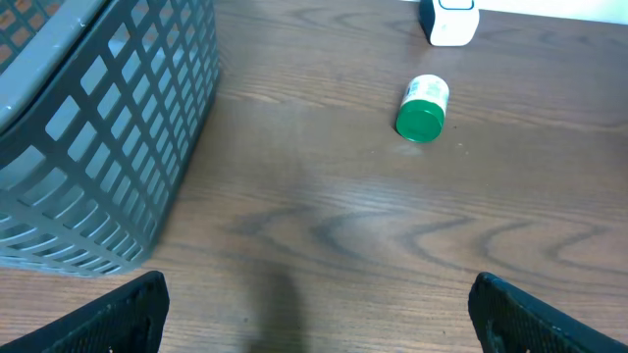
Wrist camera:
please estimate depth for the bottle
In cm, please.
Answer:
~45.0 centimeters.
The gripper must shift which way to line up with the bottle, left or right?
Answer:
Right.
